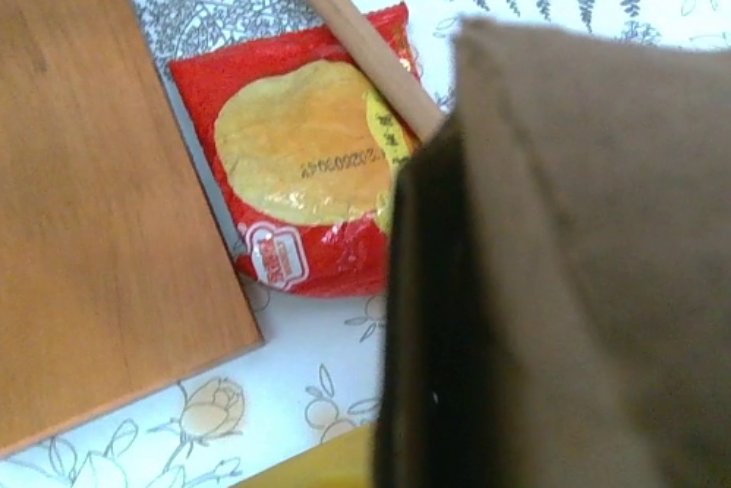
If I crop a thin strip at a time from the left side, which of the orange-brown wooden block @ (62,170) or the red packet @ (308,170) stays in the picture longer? the red packet
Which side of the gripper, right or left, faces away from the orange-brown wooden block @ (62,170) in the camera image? right
